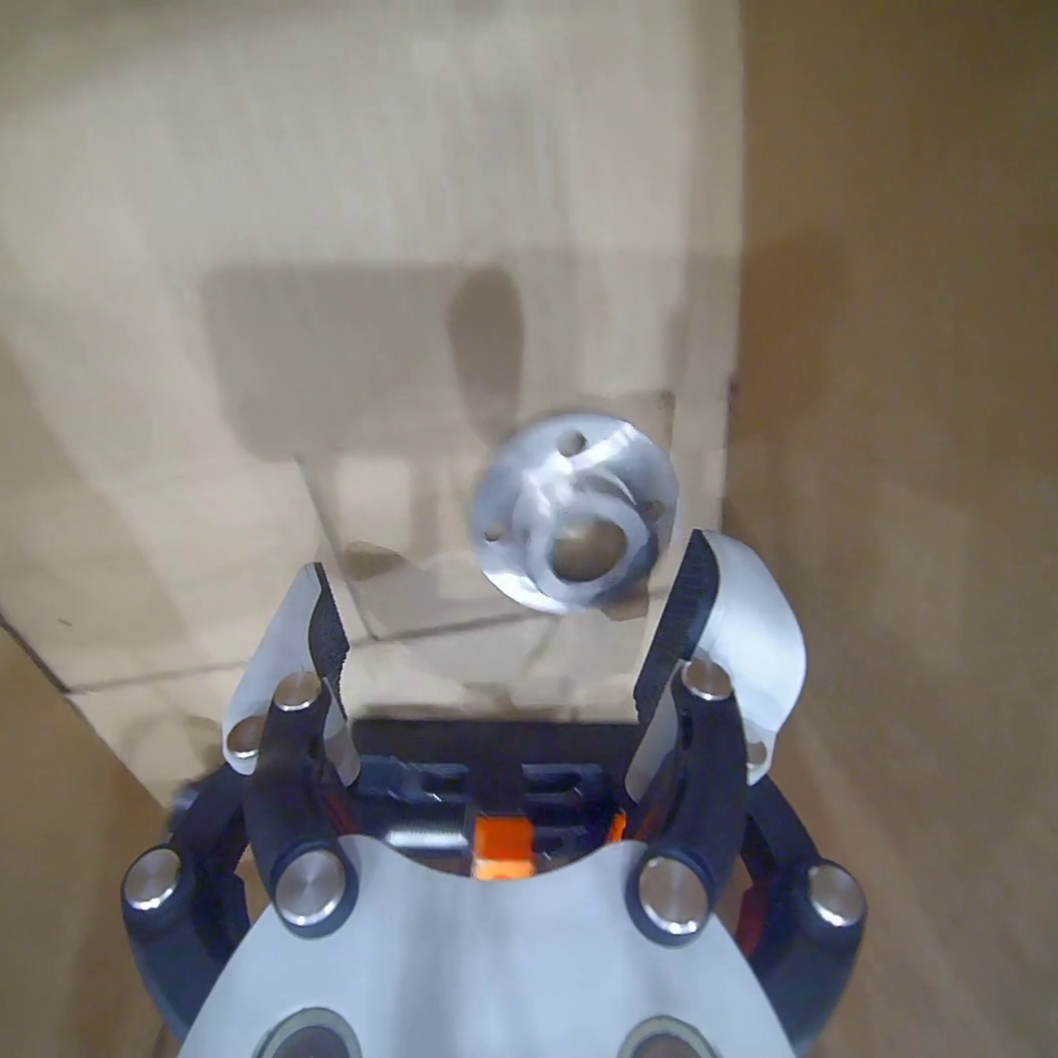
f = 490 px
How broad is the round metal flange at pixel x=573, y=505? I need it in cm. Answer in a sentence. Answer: The real width of the round metal flange at pixel x=573, y=505 is roughly 5.5 cm.
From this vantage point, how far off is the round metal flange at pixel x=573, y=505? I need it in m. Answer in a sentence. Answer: The range from the camera to the round metal flange at pixel x=573, y=505 is 0.126 m.
